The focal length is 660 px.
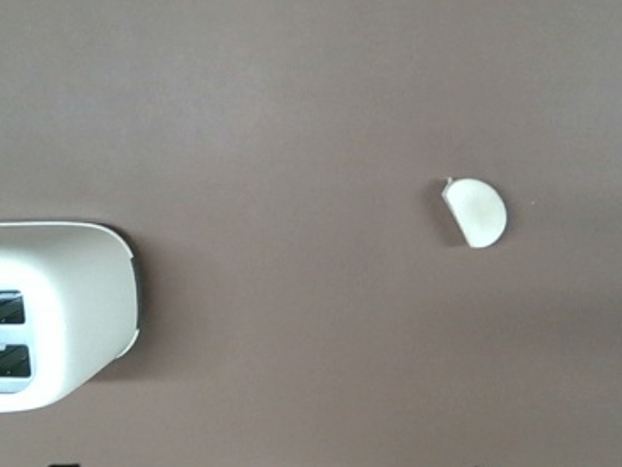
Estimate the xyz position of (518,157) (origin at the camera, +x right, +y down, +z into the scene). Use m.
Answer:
(0.187, -0.068, 0.595)

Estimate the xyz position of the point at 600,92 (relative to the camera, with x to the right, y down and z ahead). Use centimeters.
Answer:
(25.5, -12.4, 58.1)

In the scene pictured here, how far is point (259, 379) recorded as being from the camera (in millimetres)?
644

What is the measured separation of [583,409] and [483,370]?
0.103 metres

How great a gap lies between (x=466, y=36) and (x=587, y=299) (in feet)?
0.864

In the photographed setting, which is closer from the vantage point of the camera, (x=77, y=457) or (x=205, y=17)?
(x=205, y=17)

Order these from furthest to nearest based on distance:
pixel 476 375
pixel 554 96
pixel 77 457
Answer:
pixel 77 457
pixel 476 375
pixel 554 96

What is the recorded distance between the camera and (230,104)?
0.612 meters

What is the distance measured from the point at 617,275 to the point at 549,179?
109 mm

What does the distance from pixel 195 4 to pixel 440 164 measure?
265 mm

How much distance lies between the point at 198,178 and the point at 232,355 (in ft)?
0.573

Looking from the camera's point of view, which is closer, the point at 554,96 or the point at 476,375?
the point at 554,96

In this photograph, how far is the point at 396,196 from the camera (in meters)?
0.610

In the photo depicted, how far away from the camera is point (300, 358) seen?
63.8cm

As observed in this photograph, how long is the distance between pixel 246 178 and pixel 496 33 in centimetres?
25.8

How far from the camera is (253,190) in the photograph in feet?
2.037

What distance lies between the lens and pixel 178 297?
2.104 feet

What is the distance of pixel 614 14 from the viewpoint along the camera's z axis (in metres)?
0.572

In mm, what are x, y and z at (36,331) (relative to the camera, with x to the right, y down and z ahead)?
(-204, 73, 490)

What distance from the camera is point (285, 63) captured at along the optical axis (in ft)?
1.979

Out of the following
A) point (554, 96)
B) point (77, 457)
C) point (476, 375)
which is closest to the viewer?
point (554, 96)

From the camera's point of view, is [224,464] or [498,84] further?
[224,464]

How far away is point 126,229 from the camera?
0.637 meters
